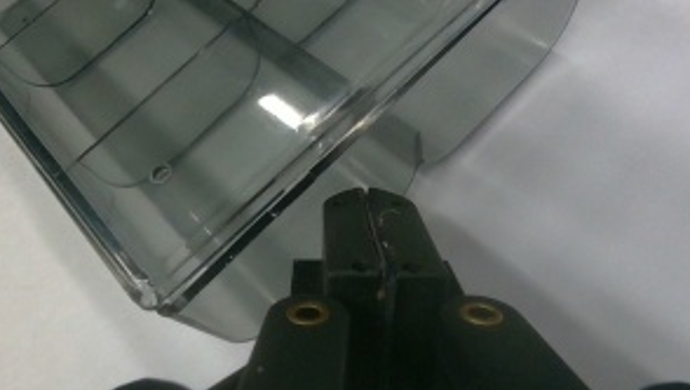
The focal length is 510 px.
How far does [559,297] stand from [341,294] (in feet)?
0.215

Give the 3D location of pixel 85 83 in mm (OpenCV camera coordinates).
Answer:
(-93, -40, 177)

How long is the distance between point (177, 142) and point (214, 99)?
1.9cm

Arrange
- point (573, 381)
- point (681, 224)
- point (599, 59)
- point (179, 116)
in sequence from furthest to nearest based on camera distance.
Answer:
1. point (179, 116)
2. point (599, 59)
3. point (681, 224)
4. point (573, 381)

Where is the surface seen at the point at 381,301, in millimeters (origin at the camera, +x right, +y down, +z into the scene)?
(5, 16, 75)

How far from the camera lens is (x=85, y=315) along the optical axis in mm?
135

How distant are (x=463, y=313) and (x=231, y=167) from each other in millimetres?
97

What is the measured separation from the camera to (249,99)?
16.4cm

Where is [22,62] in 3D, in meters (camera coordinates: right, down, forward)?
(-0.122, -0.050, 0.186)

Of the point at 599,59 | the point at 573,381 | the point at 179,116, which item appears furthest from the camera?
the point at 179,116

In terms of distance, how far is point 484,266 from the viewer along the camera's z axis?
0.124 meters

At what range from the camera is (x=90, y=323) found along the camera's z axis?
0.440 ft

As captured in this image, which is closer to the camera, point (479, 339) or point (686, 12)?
point (479, 339)

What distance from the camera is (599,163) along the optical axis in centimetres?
13.0

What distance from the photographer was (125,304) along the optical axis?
135 millimetres

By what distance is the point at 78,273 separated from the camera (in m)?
0.142

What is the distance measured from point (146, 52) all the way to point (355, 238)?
13.6 centimetres

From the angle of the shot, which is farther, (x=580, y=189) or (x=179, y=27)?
(x=179, y=27)

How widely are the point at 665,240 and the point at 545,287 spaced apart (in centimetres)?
2.9

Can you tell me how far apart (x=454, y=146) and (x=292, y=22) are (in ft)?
0.250

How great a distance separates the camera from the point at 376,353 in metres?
0.076

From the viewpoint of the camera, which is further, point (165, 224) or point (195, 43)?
point (195, 43)

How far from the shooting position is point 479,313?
0.235 ft
